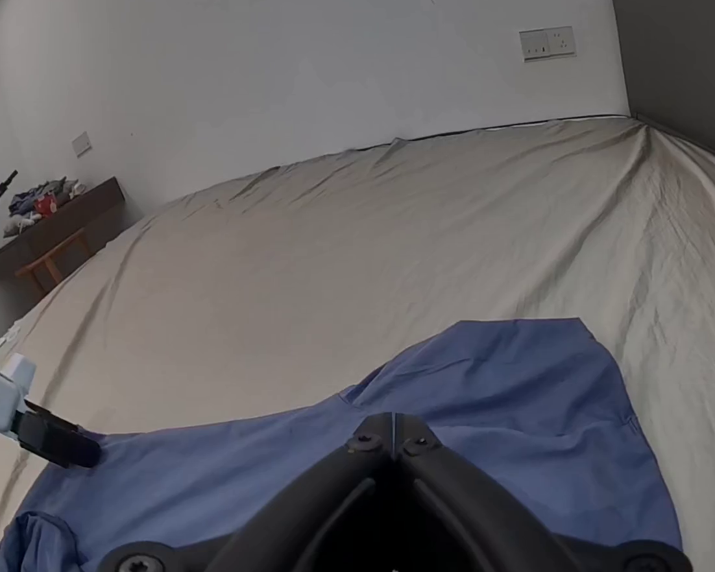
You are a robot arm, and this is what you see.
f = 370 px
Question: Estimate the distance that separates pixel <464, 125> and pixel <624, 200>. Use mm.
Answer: about 768 mm

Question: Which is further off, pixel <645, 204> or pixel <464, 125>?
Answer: pixel <464, 125>

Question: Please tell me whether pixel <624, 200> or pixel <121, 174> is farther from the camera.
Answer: pixel <121, 174>

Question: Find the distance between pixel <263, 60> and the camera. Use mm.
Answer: about 1133 mm

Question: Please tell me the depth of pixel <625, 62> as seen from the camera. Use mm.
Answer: about 778 mm

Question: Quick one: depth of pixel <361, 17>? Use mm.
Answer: about 976 mm

